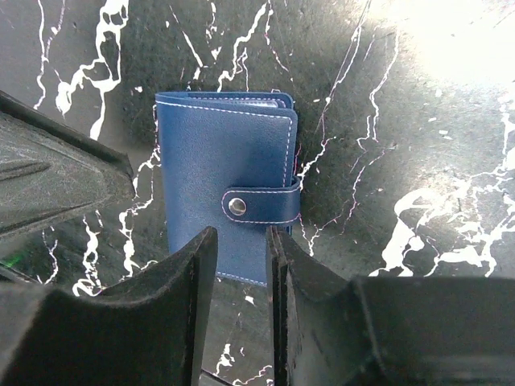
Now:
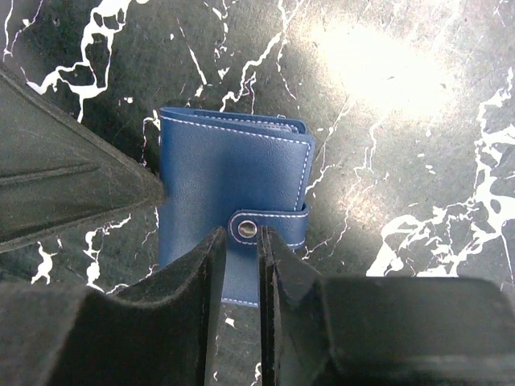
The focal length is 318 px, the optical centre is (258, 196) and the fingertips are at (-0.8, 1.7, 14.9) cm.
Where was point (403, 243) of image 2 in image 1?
[421, 220]
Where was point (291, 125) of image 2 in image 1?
[277, 99]
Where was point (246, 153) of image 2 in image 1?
[231, 131]
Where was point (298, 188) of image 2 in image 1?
[284, 164]
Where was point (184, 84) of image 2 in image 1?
[183, 68]
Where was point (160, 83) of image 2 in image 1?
[163, 70]
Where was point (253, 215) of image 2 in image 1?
[241, 192]
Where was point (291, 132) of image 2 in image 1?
[274, 107]
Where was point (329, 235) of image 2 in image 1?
[338, 212]
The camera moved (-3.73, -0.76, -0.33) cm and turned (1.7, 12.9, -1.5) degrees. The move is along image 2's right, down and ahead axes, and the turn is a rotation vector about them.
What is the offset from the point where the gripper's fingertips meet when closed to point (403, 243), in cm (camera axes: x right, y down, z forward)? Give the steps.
Match in image 1: (421, 220)
Lens distortion: small
Without the rotation = (421, 220) rotated by (-1.7, -12.9, 1.5) degrees = (338, 230)
Shift in x = 338 - 403 = -65 px
Pixels from centre = 338 - 258 = 80 px
Depth = (focal length * move right - pixels from centre * move ahead) / shift = (318 * (-3.73) - 80 * (-0.33)) / (-65) = (-1186.14 - (-26.4)) / (-65) = -1159.74 / (-65) = 17.8 cm
Right of the camera = (x - centre x) * depth / focal length = (403 - 258) * 17.8 / 318 = 8.1 cm
Down from the camera = (y - centre y) * depth / focal length = (243 - 196) * 17.8 / 318 = 2.6 cm
From the fingertips = (right, down, depth) - fingertips = (8.1, 2.6, 17.8) - (-0.8, 1.7, 14.9) = (8.9, 0.9, 2.9) cm
Between the fingers? no
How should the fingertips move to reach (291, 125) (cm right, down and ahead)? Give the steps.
Match in image 1: (277, 99)
Lens distortion: small
Without the rotation = (277, 99) rotated by (-1.7, -12.9, 1.5) degrees = (207, 108)
Shift in x = 207 - 291 = -84 px
Pixels from centre = 207 - 258 = -51 px
Depth = (focal length * move right - pixels from centre * move ahead) / shift = (318 * (-3.73) - (-51) * (-0.33)) / (-84) = (-1186.14 - 16.83) / (-84) = -1202.97 / (-84) = 14.3 cm
Right of the camera = (x - centre x) * depth / focal length = (291 - 258) * 14.3 / 318 = 1.5 cm
Down from the camera = (y - centre y) * depth / focal length = (125 - 196) * 14.3 / 318 = -3.2 cm
From the fingertips = (right, down, depth) - fingertips = (1.5, -3.2, 14.3) - (-0.8, 1.7, 14.9) = (2.3, -4.9, -0.6) cm
Between the fingers? no
